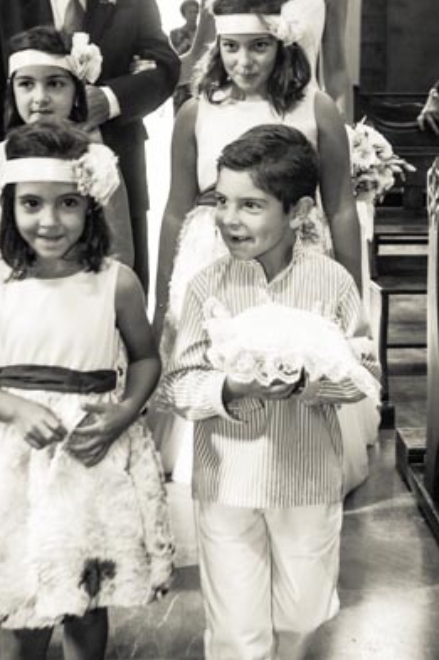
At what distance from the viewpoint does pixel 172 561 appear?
2.56 m

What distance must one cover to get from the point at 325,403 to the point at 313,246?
0.59m

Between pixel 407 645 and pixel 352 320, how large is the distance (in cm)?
114

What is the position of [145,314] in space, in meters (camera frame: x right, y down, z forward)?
(-0.16, -0.03, 2.58)

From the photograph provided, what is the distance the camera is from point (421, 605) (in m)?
3.57

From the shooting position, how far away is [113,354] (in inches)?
99.8

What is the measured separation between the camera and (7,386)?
249 cm

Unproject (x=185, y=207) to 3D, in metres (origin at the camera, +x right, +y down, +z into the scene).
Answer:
(-0.10, -0.36, 3.61)

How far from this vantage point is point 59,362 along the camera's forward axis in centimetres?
250

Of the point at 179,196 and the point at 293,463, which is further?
the point at 179,196

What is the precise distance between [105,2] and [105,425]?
6.25 feet

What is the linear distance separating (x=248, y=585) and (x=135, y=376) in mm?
491

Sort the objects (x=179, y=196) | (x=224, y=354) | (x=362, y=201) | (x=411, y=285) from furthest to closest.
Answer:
(x=411, y=285) → (x=362, y=201) → (x=179, y=196) → (x=224, y=354)

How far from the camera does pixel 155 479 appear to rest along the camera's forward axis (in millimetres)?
2564

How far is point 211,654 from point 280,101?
56.2 inches

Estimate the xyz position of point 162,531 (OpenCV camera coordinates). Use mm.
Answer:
(-117, 411, 2541)

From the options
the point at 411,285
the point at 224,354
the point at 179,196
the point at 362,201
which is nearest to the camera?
the point at 224,354

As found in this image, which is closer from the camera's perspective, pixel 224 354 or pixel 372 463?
pixel 224 354

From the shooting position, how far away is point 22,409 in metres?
2.38

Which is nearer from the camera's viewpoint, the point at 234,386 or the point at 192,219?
the point at 234,386

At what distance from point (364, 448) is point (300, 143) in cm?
184

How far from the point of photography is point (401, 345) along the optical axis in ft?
18.1

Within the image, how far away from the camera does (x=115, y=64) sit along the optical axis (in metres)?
3.94
